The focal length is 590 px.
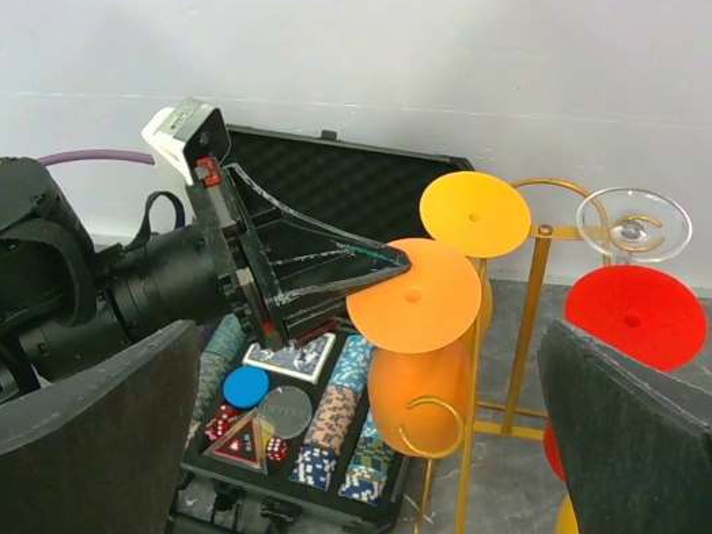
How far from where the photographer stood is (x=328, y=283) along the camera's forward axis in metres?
0.327

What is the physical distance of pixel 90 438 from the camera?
93 millimetres

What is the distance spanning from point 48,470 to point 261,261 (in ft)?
0.782

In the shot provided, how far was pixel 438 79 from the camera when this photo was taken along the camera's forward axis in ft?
2.082

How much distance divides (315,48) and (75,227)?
0.428 m

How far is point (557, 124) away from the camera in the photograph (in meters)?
0.643

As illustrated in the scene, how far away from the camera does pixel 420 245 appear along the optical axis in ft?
1.150

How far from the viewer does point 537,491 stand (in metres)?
0.602

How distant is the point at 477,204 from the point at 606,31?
0.291m

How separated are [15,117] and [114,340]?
637 millimetres

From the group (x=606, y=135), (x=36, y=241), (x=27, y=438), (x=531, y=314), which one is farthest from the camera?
(x=606, y=135)

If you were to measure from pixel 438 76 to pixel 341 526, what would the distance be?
1.559 feet

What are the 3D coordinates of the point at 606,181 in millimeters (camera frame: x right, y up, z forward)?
(298, 101, 685)

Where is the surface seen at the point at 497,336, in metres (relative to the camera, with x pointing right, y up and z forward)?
(0.179, -0.087, 0.734)

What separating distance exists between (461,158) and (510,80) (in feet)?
0.312

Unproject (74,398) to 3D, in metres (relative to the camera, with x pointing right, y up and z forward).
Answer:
(-0.045, -0.021, 0.095)

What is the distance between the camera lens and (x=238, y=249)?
12.79 inches

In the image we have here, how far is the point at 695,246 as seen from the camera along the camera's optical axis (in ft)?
2.385

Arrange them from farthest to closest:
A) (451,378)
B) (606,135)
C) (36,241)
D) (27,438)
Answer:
1. (606,135)
2. (451,378)
3. (36,241)
4. (27,438)

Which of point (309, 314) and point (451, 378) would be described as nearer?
point (309, 314)

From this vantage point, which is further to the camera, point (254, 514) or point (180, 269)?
point (254, 514)

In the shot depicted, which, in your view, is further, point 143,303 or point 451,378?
point 451,378

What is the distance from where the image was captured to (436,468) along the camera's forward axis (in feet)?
2.055
